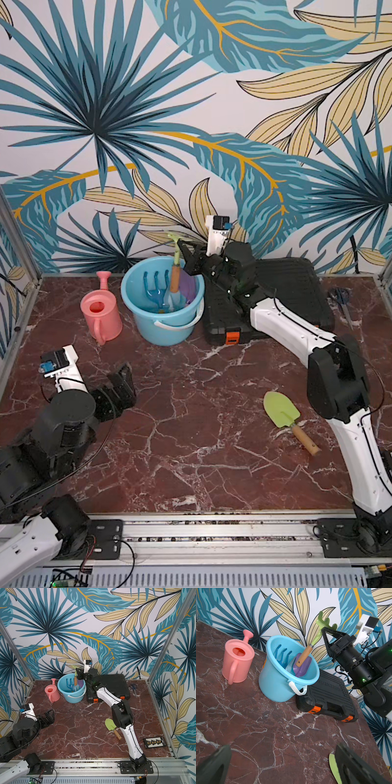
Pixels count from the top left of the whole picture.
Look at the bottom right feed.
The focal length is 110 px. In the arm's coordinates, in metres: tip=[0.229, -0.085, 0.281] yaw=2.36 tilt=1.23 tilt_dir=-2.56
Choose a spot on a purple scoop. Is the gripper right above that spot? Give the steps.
Purple scoop: pixel (302, 665)
Spot straight below the gripper: (228, 772)
Gap right in the image ≈ 0.167 m
Gap up in the image ≈ 0.332 m
Image right, in the arm's axes = (cos(yaw), sin(yaw)) = (cos(2.36), sin(2.36)) = (-0.710, 0.704)
Image up, in the arm's axes = (-sin(yaw), cos(yaw)) = (-0.704, -0.710)
Move = gap right * image right + gap up * image up = 0.167 * (-0.710, 0.704) + 0.332 * (-0.704, -0.710) = (-0.352, -0.118) m
New position = tip + move = (0.229, -0.085) + (-0.352, -0.118) = (-0.123, -0.203) m
Length of the move = sqrt((-0.352)^2 + (-0.118)^2) = 0.371 m
Lined up (within 0.02 m)? 0.371 >= 0.02, so no
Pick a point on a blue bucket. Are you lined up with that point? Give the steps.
Blue bucket: pixel (275, 686)
Spot straight below the gripper: (228, 772)
Gap right in the image ≈ 0.072 m
Gap up in the image ≈ 0.222 m
Image right, in the arm's axes = (cos(yaw), sin(yaw)) = (cos(2.36), sin(2.36)) = (-0.710, 0.704)
Image up, in the arm's axes = (-sin(yaw), cos(yaw)) = (-0.704, -0.710)
Move = gap right * image right + gap up * image up = 0.072 * (-0.710, 0.704) + 0.222 * (-0.704, -0.710) = (-0.207, -0.107) m
New position = tip + move = (0.229, -0.085) + (-0.207, -0.107) = (0.022, -0.192) m
Length of the move = sqrt((-0.207)^2 + (-0.107)^2) = 0.233 m
Lined up (within 0.02 m)? 0.233 >= 0.02, so no
